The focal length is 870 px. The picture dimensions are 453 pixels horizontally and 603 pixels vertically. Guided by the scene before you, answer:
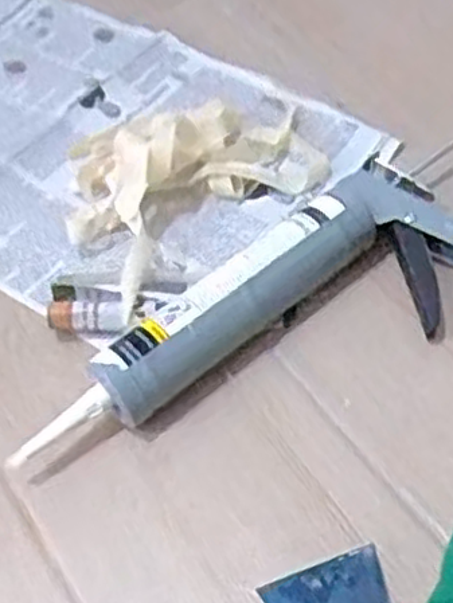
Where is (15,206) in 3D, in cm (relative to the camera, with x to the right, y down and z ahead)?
(-17.3, -7.7, 74.4)

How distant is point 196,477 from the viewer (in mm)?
566

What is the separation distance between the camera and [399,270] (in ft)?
2.172

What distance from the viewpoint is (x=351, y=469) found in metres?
0.556

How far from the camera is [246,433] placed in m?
0.581

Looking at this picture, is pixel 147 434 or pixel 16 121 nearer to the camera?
pixel 147 434

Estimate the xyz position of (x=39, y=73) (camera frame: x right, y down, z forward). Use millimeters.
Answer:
(-177, -217, 876)

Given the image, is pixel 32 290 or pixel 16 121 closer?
pixel 32 290

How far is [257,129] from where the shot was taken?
2.497ft

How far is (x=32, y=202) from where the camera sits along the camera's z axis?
0.747 m

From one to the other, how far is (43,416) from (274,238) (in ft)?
0.682

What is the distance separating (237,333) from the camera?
60.7 cm

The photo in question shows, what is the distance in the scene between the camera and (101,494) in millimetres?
577

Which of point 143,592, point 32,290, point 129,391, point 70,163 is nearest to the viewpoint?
point 143,592

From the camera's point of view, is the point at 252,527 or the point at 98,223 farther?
the point at 98,223

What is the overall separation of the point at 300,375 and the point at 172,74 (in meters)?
0.375

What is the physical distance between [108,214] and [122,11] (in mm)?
469

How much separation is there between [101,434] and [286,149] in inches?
11.92

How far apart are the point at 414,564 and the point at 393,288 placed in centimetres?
22.4

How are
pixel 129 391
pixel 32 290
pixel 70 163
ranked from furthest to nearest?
pixel 70 163, pixel 32 290, pixel 129 391

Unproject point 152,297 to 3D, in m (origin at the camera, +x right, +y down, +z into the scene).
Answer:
(-0.054, -0.002, 0.645)

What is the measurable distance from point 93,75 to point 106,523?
1.522 feet

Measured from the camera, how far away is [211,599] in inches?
20.27
